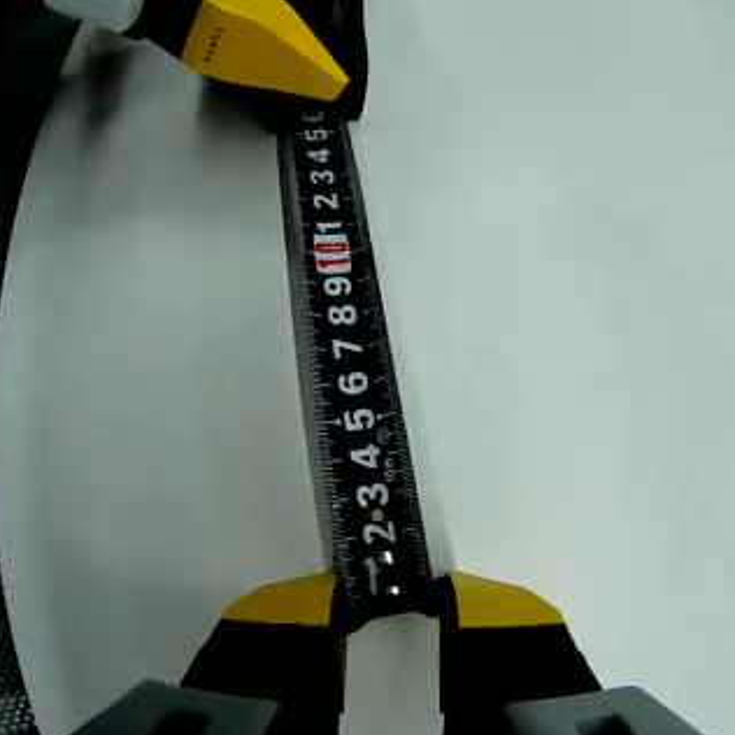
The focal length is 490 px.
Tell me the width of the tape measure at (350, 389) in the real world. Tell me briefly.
About 0.9 in.

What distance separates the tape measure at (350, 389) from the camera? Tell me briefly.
4.8 in.

